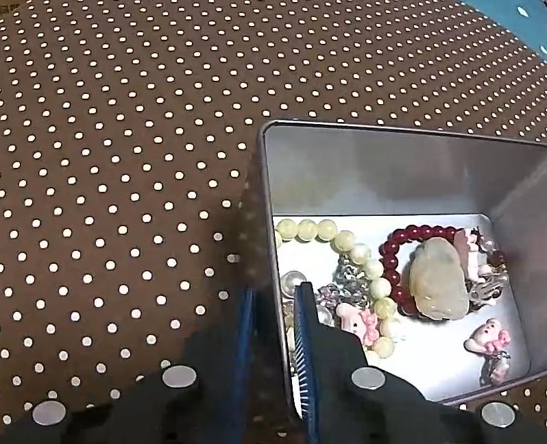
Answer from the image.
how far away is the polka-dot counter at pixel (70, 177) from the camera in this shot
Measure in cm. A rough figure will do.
19
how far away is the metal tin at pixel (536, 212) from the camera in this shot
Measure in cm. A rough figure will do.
18
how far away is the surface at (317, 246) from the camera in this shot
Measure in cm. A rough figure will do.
19
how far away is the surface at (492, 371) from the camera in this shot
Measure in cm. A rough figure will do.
18
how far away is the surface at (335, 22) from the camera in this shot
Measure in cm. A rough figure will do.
28
